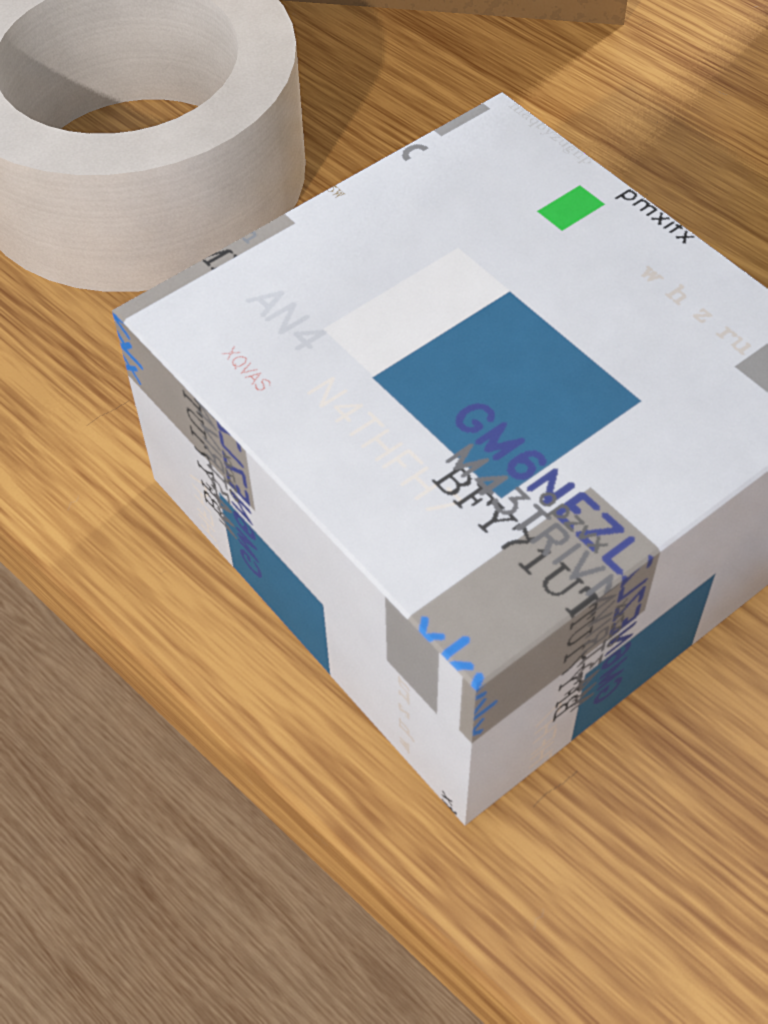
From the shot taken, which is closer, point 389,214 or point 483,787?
point 483,787

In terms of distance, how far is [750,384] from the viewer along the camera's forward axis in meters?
0.325

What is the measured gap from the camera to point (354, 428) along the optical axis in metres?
0.319

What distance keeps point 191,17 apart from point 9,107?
0.077m

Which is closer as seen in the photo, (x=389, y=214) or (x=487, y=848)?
(x=487, y=848)

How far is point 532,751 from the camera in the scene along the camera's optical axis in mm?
335

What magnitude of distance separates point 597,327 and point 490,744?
0.338ft

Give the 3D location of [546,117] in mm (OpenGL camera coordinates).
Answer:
(57, 138, -488)

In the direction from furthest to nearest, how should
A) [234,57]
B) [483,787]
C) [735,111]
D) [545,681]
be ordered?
[735,111]
[234,57]
[483,787]
[545,681]

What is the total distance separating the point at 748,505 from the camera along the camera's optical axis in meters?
0.319

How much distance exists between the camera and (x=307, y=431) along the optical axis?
319 millimetres

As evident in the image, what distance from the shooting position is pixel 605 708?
1.154 ft

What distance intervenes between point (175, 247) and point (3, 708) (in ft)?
3.452

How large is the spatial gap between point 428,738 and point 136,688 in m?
0.104

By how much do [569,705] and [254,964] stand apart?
0.997m

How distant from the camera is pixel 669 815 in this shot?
34.0 cm

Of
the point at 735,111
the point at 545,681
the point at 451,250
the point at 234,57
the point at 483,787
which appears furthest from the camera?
the point at 735,111

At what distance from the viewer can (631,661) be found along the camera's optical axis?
13.37 inches

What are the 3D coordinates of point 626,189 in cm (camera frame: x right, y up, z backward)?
(6.3, 8.4, -36.3)

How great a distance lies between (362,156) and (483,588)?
0.758 ft

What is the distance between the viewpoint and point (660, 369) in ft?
1.076

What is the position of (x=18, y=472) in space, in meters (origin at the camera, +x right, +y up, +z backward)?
(-0.105, 0.011, -0.403)
